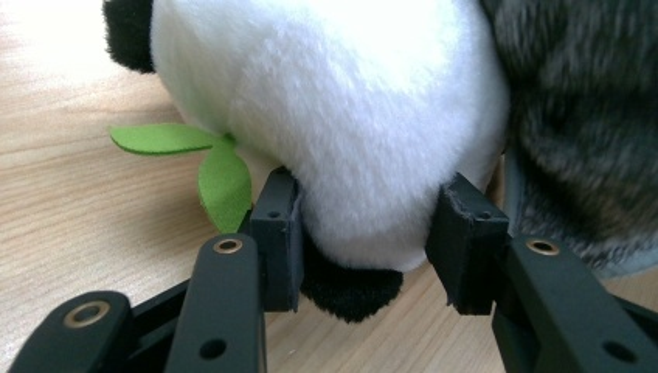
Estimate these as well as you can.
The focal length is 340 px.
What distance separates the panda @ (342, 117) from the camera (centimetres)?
7.2 centimetres.

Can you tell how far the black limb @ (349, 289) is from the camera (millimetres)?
87 millimetres.

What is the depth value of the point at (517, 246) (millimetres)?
62 millimetres.

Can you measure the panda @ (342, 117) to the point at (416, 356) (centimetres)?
11.4 centimetres.

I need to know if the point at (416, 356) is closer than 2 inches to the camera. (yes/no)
No.

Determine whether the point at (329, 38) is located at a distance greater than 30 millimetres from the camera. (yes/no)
Yes.

